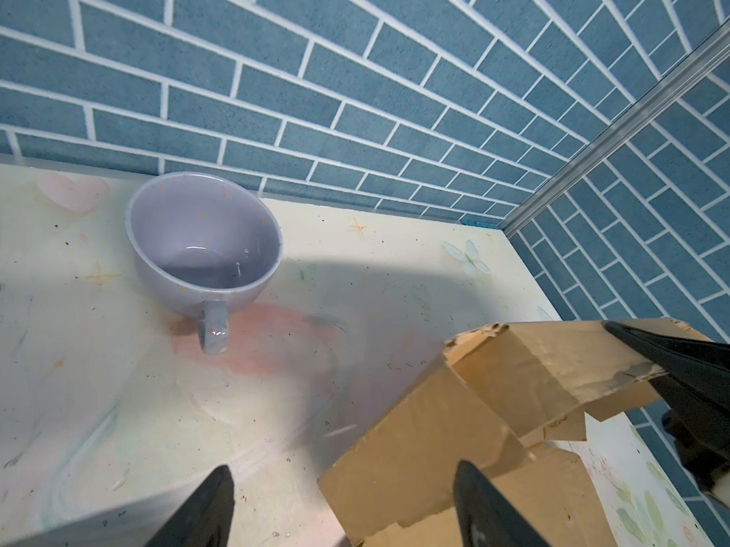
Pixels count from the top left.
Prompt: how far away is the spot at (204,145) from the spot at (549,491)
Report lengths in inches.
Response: 19.7 inches.

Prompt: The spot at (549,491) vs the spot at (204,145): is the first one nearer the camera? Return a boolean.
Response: True

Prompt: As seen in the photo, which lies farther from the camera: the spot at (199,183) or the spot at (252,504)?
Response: The spot at (199,183).

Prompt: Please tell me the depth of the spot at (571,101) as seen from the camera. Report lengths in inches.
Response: 22.4 inches.

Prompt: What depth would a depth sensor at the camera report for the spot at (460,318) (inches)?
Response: 19.3 inches.

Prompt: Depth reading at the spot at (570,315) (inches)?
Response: 29.1 inches.

